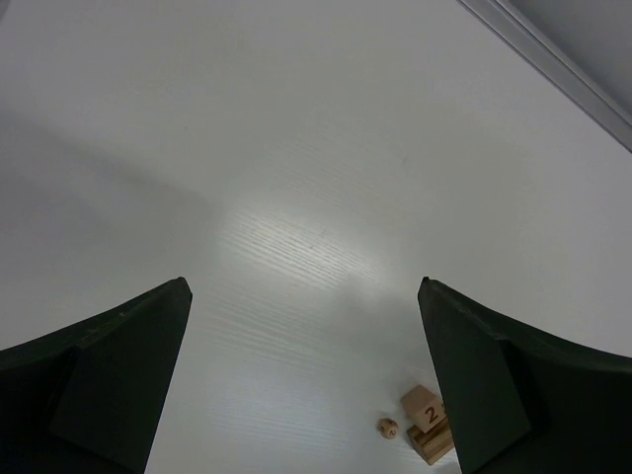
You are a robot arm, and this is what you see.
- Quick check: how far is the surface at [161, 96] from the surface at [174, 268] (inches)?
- Approx. 5.5 inches
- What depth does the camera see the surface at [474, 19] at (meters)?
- Approx. 0.412 meters
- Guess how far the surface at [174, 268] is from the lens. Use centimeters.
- Approx. 32.1 centimeters
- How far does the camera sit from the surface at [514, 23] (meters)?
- Approx. 0.435 meters
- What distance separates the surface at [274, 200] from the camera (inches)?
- Approx. 13.7 inches
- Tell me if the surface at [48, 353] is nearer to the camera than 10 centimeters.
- Yes
